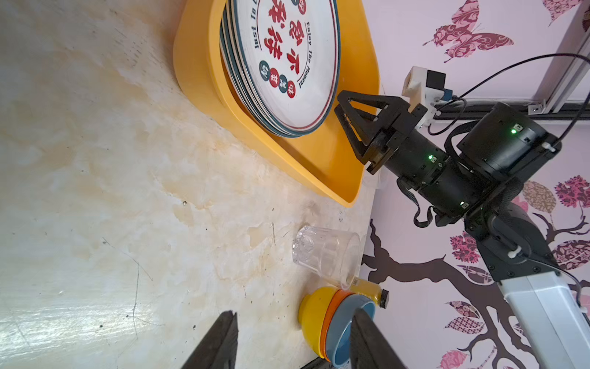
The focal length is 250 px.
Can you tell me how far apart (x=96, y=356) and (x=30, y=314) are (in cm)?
5.7

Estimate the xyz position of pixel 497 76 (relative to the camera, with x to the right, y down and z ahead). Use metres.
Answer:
(0.561, -0.278, 0.689)

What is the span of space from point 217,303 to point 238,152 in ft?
0.530

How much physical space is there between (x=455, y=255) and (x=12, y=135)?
89.3cm

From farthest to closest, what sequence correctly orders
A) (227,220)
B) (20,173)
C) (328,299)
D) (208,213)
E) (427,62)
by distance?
(427,62) > (328,299) > (227,220) > (208,213) > (20,173)

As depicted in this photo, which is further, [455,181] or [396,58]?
[396,58]

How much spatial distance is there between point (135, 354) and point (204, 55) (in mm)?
228

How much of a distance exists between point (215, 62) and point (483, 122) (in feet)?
0.944

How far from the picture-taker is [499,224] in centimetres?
26.1

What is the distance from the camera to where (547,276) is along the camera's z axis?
0.259 m

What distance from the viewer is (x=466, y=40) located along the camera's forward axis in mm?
618

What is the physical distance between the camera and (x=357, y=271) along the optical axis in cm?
75.7

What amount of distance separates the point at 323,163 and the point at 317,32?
0.202 meters

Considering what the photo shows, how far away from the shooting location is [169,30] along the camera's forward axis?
0.638 ft

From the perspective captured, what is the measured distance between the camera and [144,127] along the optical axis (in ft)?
0.615

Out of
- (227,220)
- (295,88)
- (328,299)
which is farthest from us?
(328,299)

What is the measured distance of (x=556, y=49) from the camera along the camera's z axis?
1.898 ft

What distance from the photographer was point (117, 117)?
172 millimetres

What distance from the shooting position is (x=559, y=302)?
0.261 metres

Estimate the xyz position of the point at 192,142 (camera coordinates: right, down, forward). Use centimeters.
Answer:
(-9.4, -3.6, 22.5)

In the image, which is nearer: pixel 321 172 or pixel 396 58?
pixel 321 172

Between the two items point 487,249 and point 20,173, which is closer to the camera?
point 20,173

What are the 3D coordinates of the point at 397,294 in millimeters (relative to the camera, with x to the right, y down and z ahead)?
(320, 323, 772)
